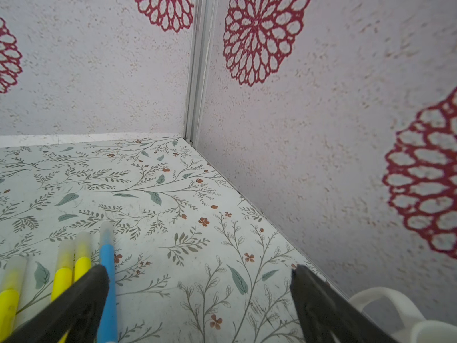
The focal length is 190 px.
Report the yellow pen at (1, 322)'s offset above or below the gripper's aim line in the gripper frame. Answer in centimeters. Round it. For the arm to point straight at the yellow pen at (1, 322), its up/down shift in the tool frame is 8 centimeters down.
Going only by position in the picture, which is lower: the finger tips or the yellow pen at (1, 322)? The yellow pen at (1, 322) is lower in the picture.
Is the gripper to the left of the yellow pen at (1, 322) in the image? no
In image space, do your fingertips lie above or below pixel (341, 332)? In the shot, the fingertips are above pixel (341, 332).
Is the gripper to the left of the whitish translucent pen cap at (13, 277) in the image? no
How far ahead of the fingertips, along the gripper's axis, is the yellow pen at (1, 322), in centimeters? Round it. Still 2 centimeters.
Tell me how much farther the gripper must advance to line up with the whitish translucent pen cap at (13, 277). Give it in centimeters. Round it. Approximately 5 centimeters.
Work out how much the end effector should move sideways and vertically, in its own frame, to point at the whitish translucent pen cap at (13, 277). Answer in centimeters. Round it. Go 18 centimeters to the left and 8 centimeters down.
